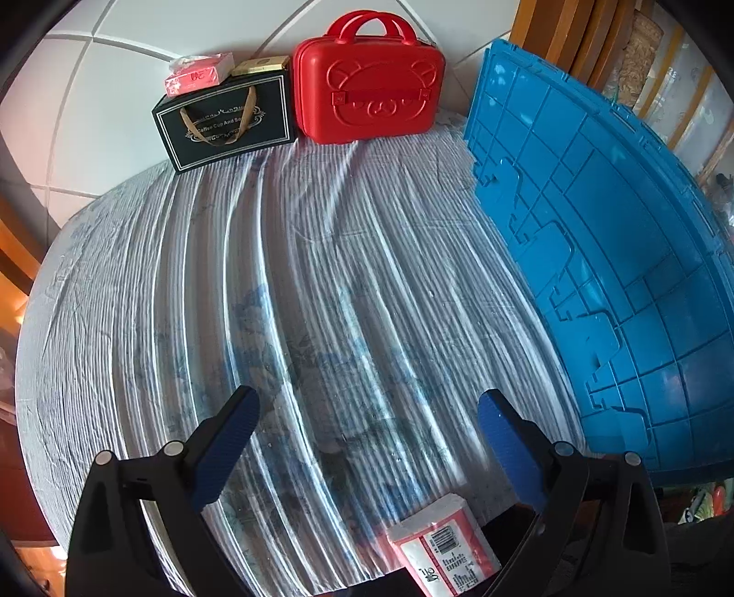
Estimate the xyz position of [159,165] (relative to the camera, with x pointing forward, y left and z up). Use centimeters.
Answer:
(49.5, 52.1, 36.6)

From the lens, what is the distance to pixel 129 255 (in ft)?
1.236

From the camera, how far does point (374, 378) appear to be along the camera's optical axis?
0.327m

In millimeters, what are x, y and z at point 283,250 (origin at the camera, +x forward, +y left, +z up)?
(396, 122, 89)

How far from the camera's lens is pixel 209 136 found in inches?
16.87

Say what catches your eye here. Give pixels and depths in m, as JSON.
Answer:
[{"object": "red-and-white tissue pack", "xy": [443, 547], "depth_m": 0.201}, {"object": "red case", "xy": [367, 78], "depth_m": 0.383}, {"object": "striped bedspread", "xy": [321, 276], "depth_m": 0.383}, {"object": "black gift box", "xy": [225, 124], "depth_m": 0.421}]

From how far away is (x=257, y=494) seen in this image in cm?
25.5

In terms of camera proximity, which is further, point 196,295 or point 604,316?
point 196,295

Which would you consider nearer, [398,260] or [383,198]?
[398,260]

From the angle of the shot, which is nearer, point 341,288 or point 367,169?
point 341,288

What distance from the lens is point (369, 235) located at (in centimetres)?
41.9

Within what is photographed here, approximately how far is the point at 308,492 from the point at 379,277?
0.951ft

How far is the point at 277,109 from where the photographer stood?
438 millimetres

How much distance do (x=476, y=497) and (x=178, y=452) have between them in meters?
0.334

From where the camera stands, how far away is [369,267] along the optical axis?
393mm

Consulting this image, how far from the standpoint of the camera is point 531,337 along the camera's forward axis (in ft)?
1.198

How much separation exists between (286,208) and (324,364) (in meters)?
0.268

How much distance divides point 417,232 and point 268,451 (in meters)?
0.376
